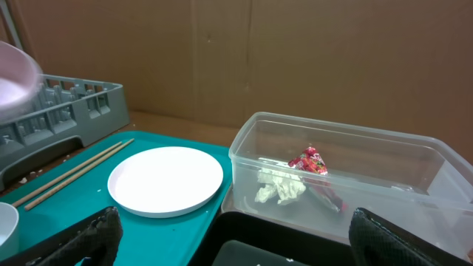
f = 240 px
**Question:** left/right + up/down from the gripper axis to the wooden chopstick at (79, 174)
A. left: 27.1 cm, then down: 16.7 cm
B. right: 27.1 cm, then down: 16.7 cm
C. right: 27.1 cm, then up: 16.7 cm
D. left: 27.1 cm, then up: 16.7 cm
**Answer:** A

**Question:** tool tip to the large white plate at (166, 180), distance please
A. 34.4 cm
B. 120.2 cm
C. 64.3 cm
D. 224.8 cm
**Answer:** A

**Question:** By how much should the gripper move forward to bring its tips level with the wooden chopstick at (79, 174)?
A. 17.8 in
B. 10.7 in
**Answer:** B

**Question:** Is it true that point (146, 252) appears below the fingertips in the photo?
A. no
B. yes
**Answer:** B

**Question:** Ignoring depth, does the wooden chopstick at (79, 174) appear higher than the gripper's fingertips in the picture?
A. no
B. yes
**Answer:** B

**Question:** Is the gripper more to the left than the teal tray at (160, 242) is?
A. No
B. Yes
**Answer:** A

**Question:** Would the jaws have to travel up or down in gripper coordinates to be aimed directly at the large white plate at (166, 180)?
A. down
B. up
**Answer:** A

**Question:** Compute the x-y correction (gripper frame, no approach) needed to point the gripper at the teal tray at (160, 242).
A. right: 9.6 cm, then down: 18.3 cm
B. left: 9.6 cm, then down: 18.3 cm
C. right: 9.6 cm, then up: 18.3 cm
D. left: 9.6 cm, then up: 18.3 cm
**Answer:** B

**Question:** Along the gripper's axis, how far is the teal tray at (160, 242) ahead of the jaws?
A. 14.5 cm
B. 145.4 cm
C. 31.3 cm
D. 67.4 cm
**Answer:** A

